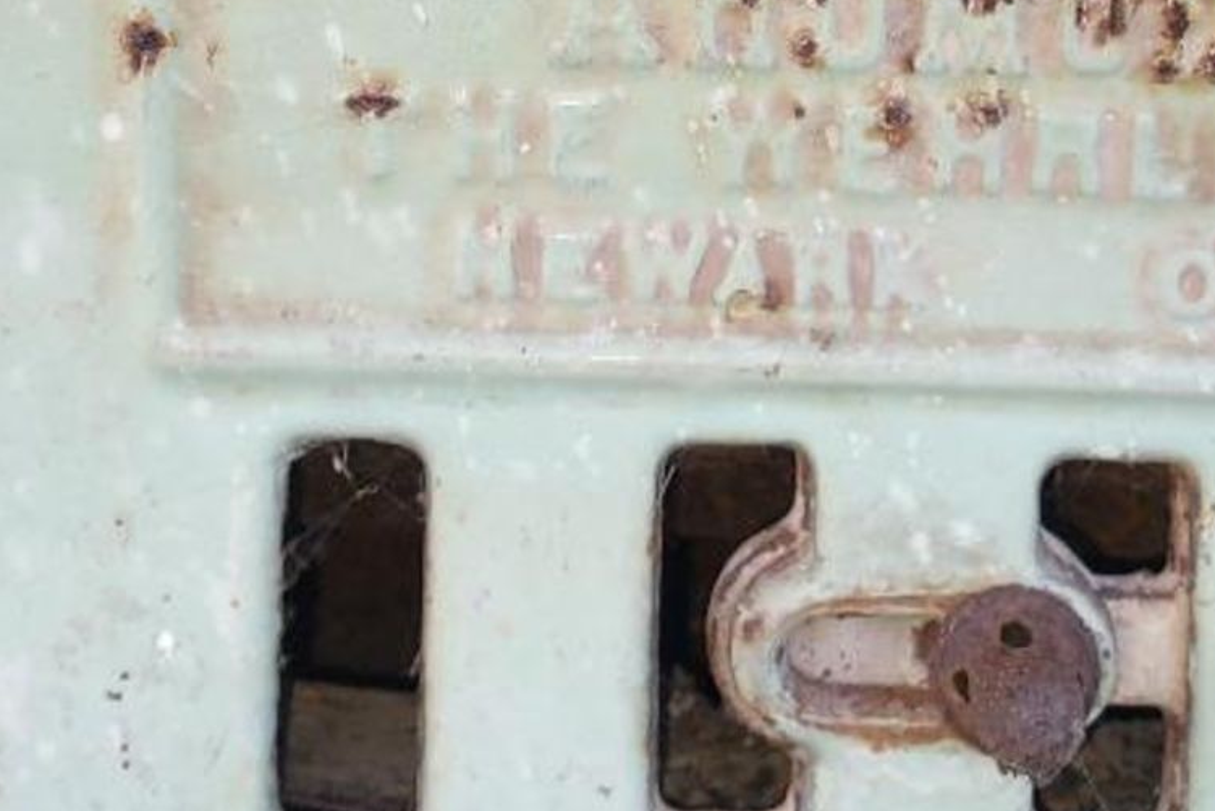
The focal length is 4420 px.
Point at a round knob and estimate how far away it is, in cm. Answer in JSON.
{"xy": [1016, 675], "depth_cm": 51.2}
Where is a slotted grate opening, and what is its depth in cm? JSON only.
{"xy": [351, 638], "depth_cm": 62.5}
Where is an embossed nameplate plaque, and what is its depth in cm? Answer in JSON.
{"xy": [948, 151], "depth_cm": 50.6}
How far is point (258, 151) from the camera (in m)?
0.506
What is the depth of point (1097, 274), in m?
0.509
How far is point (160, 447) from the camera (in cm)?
51.8
